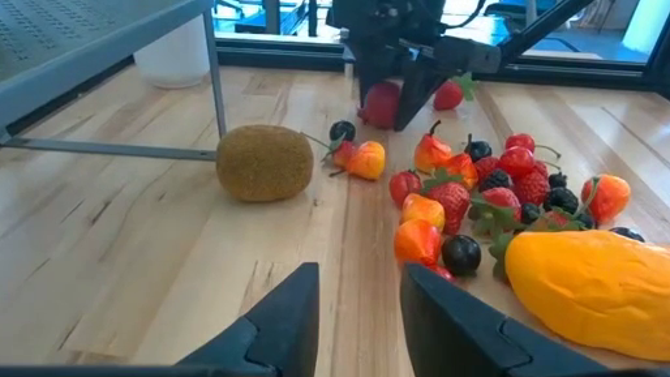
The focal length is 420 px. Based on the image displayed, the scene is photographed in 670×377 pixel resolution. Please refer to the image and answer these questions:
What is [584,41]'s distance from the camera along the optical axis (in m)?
3.33

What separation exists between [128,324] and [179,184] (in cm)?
14.0

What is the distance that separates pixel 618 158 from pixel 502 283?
24.1 cm

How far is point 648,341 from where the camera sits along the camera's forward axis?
196 millimetres

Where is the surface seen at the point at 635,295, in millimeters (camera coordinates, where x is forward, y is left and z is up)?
(193, -138, -49)

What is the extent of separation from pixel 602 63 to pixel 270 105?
0.47 m

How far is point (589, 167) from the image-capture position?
386 mm

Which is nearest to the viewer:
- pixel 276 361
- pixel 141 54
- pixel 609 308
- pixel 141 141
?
pixel 276 361

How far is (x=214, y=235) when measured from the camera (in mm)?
284

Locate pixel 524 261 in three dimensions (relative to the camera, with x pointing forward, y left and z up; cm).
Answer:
(21.5, -9.7, -3.8)

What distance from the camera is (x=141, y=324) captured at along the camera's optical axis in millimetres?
219

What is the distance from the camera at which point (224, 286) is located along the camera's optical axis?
244 millimetres

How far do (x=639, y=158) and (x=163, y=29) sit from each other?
42.5 centimetres

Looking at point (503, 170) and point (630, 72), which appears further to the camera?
point (630, 72)

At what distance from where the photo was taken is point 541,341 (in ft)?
0.21

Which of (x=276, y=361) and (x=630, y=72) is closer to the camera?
(x=276, y=361)

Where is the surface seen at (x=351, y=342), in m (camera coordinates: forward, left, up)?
(0.215, -0.008, -0.080)

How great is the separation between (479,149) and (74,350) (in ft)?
1.04

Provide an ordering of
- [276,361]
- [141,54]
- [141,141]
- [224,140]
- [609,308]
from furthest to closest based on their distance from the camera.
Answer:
[141,54], [141,141], [224,140], [609,308], [276,361]

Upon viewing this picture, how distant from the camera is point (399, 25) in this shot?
381 millimetres

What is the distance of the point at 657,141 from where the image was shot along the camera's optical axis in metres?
0.44

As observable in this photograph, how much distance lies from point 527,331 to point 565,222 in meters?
0.25

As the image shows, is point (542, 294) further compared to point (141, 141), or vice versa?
point (141, 141)
